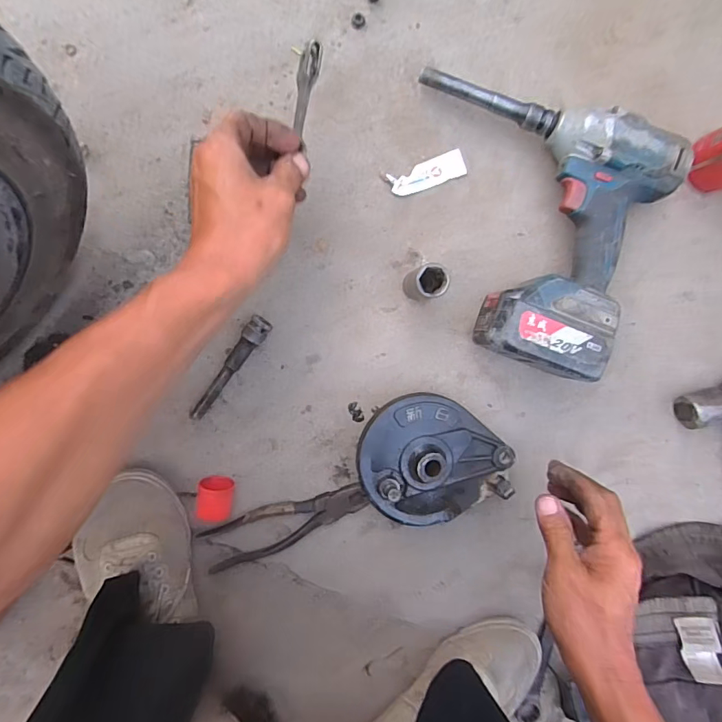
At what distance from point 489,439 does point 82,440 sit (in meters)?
0.34

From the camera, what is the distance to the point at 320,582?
19.62 inches

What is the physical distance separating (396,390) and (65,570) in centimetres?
40.6

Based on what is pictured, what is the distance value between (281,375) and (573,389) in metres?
0.31

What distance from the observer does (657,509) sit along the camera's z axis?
50.4 cm

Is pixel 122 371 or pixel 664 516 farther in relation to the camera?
pixel 664 516

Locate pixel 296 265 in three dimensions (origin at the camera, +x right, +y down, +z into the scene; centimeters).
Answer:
(-6.5, -9.5, 44.7)

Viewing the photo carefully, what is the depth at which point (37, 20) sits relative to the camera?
1.348 feet

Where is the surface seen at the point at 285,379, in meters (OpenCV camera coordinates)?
(-0.077, 0.019, 0.462)

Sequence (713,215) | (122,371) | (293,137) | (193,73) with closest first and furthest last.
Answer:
(122,371) → (293,137) → (193,73) → (713,215)

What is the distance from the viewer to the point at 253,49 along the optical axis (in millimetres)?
427

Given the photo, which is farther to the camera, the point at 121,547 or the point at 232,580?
the point at 232,580

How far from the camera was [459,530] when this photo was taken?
1.627 feet

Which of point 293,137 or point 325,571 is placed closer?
point 293,137

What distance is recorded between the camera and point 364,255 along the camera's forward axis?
451mm

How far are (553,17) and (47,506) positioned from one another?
1.883ft

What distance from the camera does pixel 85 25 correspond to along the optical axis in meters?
0.41

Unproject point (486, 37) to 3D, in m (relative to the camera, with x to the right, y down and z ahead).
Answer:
(0.122, -0.314, 0.435)

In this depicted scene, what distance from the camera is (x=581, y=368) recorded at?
1.317 feet

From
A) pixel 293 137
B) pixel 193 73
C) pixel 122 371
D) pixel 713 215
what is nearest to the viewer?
pixel 122 371

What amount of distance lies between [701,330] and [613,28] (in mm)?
320

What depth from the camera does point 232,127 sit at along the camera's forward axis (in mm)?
309

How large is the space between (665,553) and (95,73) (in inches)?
29.89
